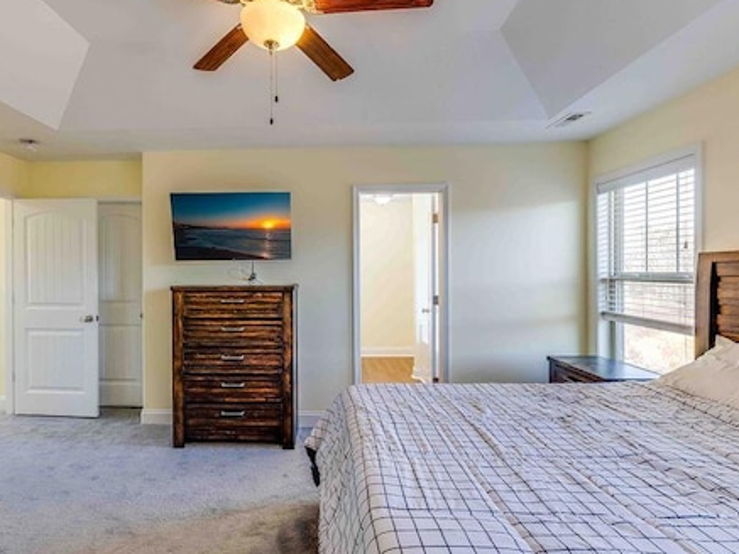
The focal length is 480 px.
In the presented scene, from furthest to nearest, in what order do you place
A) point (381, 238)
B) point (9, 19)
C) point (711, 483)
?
point (381, 238)
point (9, 19)
point (711, 483)

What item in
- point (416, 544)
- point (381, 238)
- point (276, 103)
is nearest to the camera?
point (416, 544)

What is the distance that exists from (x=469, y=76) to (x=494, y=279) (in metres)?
1.77

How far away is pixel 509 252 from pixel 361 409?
2.68 meters

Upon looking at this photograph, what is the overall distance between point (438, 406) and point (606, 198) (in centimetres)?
277

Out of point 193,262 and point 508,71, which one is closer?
point 508,71

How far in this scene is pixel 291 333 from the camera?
367 centimetres

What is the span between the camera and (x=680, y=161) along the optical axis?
11.0 ft

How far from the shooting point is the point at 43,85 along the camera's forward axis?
2.92 meters

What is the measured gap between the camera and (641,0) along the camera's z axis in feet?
7.81

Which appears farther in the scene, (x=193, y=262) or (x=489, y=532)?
(x=193, y=262)

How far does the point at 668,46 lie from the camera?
2574mm

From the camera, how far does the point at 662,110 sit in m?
3.50

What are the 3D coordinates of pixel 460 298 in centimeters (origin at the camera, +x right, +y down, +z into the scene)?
(77, 19, 439)

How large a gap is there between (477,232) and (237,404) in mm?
2500

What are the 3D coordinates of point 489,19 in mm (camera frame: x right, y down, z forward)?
(676, -1504, 2968)

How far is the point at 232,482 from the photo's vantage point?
300 cm

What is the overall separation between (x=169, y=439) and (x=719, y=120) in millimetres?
4227

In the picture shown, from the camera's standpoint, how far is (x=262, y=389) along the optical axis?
144 inches

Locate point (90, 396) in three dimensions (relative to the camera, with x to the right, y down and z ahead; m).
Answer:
(-2.60, 1.11, 4.18)

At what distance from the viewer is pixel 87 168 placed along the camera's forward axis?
4315 millimetres

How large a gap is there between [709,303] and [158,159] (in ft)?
13.4

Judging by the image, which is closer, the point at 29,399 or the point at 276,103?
the point at 276,103
